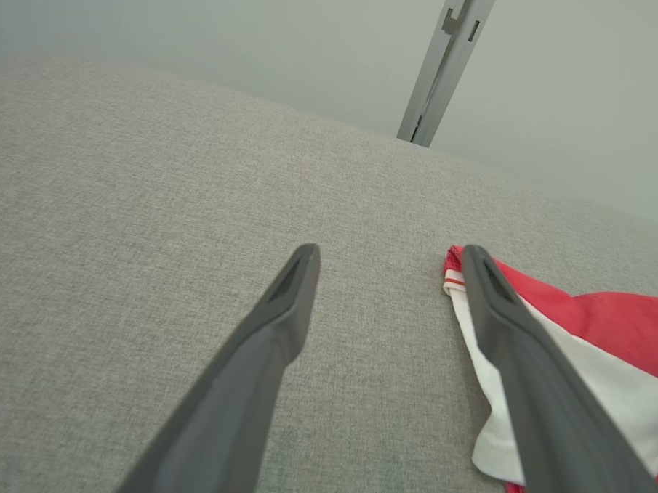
sensor-to-garment located at [642, 335] distance: 7.9in
